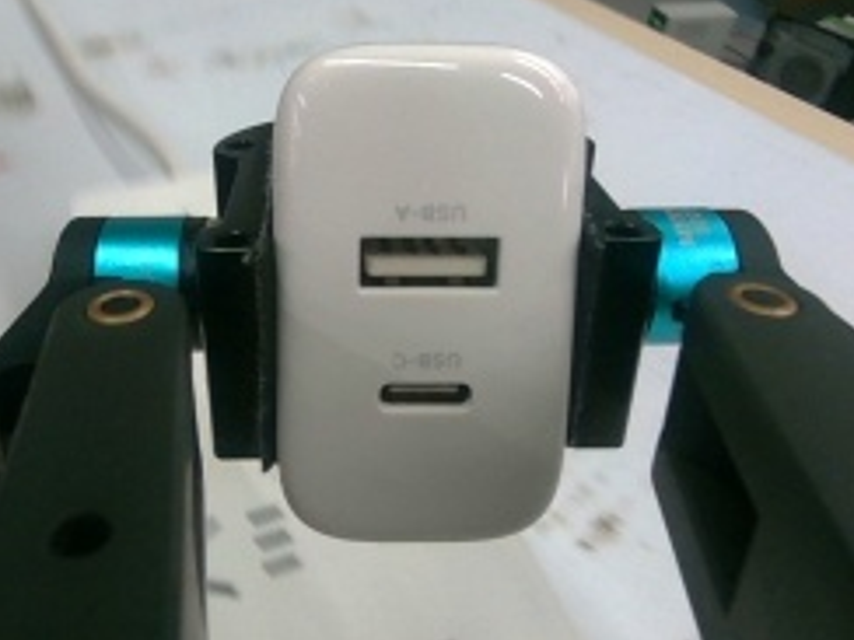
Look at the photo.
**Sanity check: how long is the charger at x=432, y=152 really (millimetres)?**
57 millimetres

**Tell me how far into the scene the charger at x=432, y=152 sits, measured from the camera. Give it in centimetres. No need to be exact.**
8 centimetres

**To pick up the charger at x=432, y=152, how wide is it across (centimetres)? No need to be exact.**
3 centimetres

